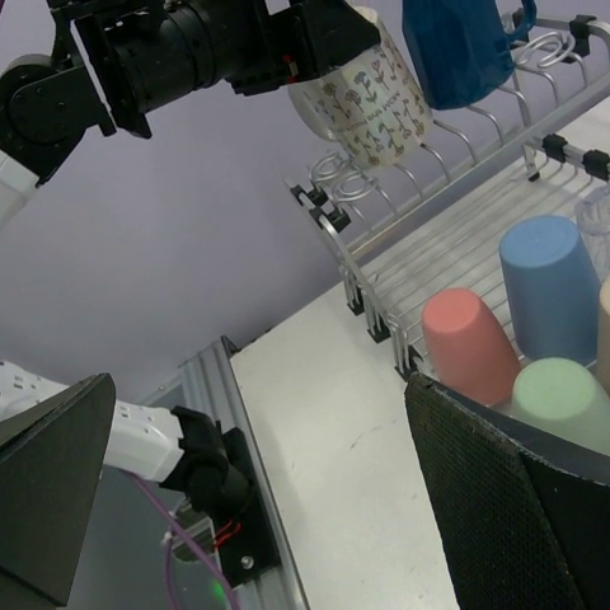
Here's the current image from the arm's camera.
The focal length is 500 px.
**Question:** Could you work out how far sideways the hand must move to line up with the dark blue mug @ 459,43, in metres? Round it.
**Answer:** 0.17 m to the right, approximately.

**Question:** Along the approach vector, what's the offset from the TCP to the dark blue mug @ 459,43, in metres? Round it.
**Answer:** Approx. 0.37 m.

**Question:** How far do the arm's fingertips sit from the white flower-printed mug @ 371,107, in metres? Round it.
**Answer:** Roughly 0.35 m.

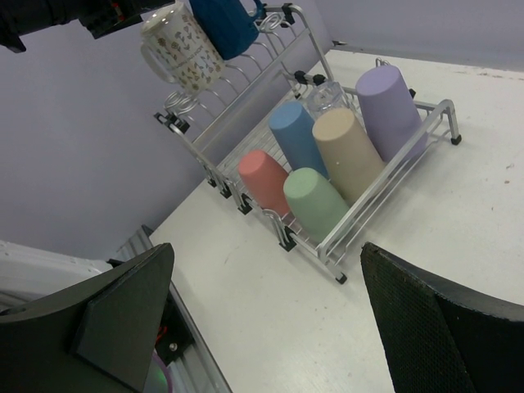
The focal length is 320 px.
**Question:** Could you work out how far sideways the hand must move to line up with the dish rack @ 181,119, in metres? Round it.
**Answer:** 0.14 m to the left, approximately.

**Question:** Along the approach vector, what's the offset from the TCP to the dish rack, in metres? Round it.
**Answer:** Approx. 0.36 m.

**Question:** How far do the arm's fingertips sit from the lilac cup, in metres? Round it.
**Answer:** Roughly 0.36 m.

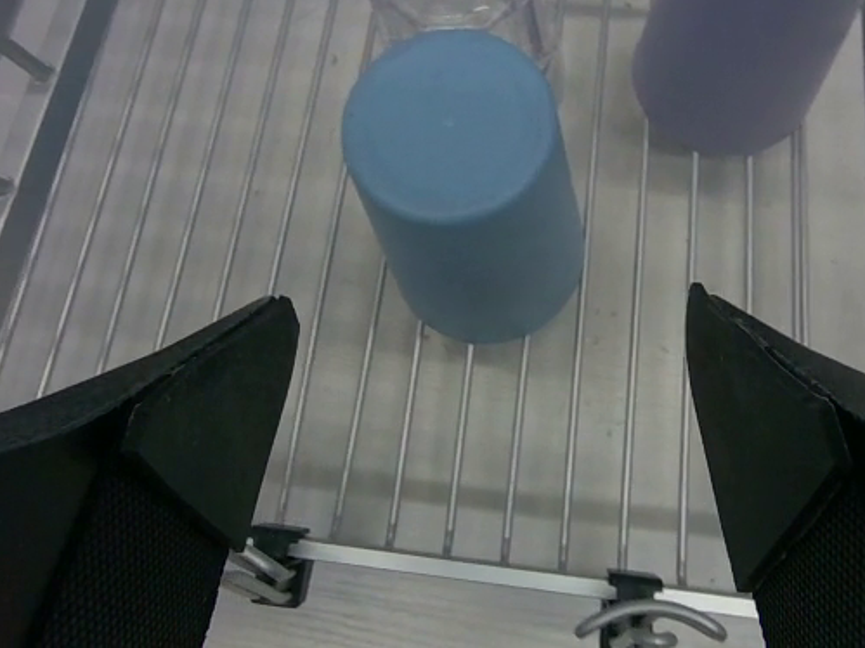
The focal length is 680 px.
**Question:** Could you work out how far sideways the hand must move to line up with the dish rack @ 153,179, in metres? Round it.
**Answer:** 0.19 m to the left, approximately.

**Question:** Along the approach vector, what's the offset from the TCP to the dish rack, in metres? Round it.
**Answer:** Approx. 0.19 m.

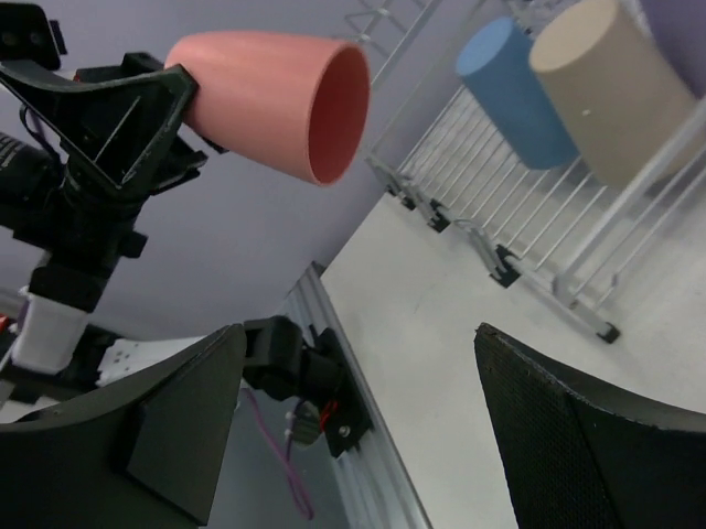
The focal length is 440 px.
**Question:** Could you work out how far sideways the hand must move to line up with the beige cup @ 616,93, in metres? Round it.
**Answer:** 0.17 m to the right, approximately.

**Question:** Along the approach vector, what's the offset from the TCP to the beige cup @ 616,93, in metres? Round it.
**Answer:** Approx. 0.19 m.

